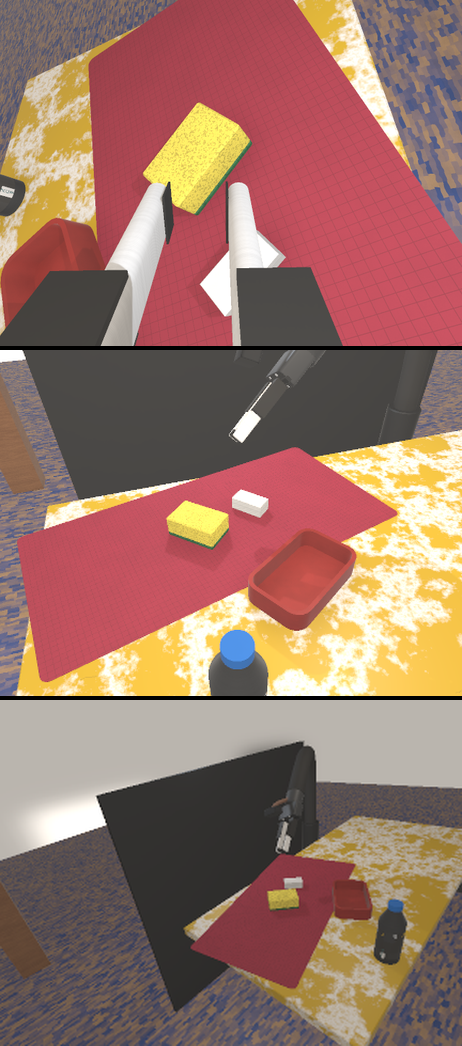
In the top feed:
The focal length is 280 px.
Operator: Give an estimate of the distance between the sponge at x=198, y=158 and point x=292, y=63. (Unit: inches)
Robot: 5.8 inches
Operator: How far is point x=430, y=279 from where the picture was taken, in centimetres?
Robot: 19.3 centimetres
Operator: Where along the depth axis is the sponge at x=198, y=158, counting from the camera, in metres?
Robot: 0.261 metres
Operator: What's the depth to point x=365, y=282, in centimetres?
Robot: 20.7 centimetres
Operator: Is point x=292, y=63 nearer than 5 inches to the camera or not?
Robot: no
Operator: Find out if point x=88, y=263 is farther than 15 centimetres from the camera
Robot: yes
